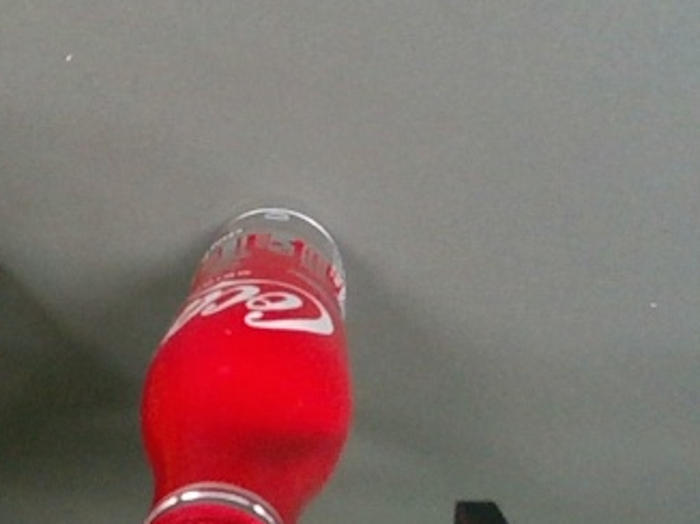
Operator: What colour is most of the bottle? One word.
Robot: Red
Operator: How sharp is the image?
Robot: Slightly soft and grainy
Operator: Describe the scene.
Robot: A red Coca-Cola bottle with white lettering is on a plain grey surface, with its near end cut off by the bottom edge of the photo. Soft shadows fall around it, and a small dark object pokes in at the bottom edge.
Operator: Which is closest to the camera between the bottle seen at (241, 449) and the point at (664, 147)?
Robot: The bottle seen at (241, 449)
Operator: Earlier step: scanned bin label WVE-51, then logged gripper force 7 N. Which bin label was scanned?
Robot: WVE-51
